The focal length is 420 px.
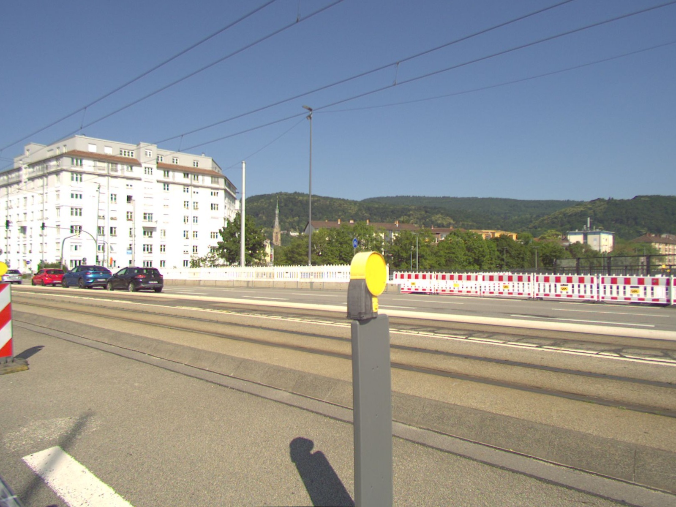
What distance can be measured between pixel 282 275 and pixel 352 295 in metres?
7.09

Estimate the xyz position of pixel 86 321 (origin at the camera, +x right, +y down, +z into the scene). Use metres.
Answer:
(-5.53, 1.45, 8.91)

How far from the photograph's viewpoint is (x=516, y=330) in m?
8.19

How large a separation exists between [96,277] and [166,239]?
177ft

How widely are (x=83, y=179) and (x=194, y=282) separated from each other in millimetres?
48813

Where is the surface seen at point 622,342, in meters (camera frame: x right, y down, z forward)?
(4.49, 1.36, 7.03)

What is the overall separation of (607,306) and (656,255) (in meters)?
10.1

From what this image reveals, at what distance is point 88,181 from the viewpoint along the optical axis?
68.4 m

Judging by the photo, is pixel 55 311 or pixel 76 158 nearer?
pixel 55 311

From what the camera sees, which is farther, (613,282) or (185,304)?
(613,282)

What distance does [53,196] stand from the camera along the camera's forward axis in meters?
67.7

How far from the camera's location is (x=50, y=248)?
68014 mm

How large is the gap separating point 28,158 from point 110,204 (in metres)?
20.3

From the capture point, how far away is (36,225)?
233ft

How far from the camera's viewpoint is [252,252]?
67661 millimetres

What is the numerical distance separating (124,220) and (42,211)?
1373cm

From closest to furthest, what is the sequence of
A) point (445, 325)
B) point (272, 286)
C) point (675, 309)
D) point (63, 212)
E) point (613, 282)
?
point (445, 325) → point (675, 309) → point (613, 282) → point (272, 286) → point (63, 212)

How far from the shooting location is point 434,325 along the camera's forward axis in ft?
29.0

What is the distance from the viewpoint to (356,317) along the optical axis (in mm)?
10079

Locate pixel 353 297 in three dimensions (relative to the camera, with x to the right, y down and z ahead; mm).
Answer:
(708, 2002, 19725)

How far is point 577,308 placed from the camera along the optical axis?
14.7m

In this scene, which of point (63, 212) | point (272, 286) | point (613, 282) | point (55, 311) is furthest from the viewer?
point (63, 212)

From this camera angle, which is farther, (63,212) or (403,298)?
(63,212)
